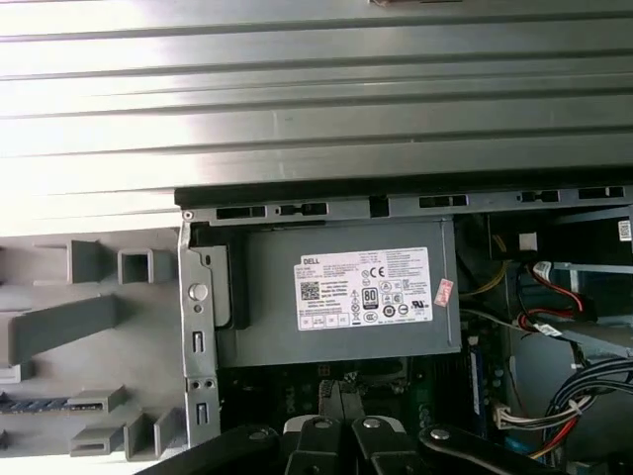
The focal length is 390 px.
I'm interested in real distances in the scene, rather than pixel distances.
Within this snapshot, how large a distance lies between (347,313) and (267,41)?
29.8 cm

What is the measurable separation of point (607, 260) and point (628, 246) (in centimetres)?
2.0

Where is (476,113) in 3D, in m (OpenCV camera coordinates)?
(0.161, -0.129, 0.389)

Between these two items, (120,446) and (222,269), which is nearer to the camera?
(222,269)

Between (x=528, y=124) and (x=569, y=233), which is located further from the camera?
(x=528, y=124)

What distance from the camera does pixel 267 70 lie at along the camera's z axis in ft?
1.270

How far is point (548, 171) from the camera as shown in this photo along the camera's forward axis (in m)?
0.220

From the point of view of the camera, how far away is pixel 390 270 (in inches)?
8.87

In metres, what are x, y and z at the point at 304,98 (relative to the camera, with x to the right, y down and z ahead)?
(-0.011, -0.143, 0.387)

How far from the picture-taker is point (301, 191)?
0.699 feet

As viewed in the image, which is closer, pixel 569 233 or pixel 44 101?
pixel 569 233

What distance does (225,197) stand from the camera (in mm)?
213

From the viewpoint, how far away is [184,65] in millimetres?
386

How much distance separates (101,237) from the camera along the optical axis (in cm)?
37.5

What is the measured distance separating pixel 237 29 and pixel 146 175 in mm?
172

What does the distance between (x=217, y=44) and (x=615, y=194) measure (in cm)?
35.9

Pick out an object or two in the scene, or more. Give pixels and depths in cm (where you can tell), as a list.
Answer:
- tray (59, 287)
- labelled power supply box (268, 298): 22.3 cm

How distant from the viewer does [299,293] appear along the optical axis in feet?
0.734
